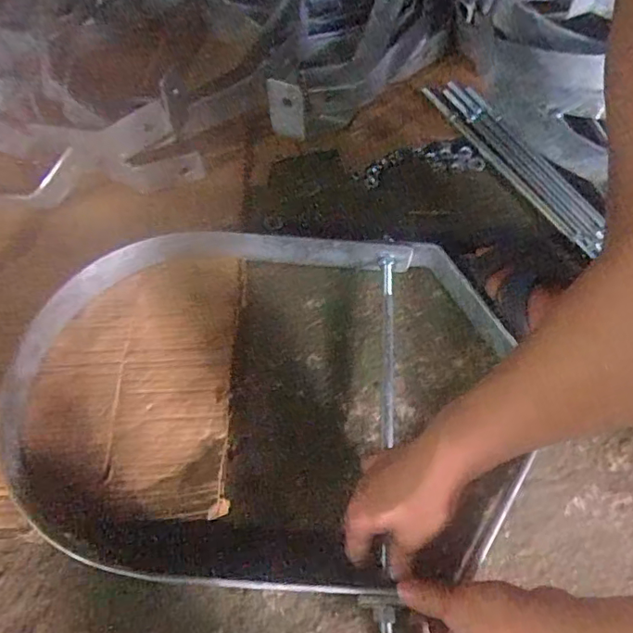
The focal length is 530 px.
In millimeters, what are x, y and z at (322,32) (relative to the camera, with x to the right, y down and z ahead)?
(11, -471, 884)

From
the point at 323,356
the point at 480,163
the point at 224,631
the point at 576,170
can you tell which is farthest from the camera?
the point at 480,163

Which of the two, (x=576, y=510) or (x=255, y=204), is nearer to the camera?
(x=576, y=510)

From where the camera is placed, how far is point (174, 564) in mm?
472

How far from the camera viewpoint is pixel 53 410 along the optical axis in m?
0.558

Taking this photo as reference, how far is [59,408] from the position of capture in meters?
0.561

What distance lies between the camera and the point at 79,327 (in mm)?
623

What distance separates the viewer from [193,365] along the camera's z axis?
591 mm

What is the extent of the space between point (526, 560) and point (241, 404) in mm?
318

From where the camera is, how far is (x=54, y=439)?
539 mm

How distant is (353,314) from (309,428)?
0.151 meters

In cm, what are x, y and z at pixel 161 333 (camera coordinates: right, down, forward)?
(-17.7, 1.9, 61.3)

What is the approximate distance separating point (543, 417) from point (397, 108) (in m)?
0.625

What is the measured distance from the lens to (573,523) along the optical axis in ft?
1.655

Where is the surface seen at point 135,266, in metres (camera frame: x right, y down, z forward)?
(-0.215, -0.059, 0.638)

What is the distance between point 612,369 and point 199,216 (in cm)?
57.5

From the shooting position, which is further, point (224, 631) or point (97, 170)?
point (97, 170)

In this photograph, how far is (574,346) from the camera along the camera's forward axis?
0.308 m

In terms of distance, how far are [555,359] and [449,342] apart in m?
0.285

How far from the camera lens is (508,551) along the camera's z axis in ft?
1.641

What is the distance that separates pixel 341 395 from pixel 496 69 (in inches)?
21.93

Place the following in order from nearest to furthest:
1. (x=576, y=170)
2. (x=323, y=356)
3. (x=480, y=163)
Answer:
(x=323, y=356), (x=576, y=170), (x=480, y=163)
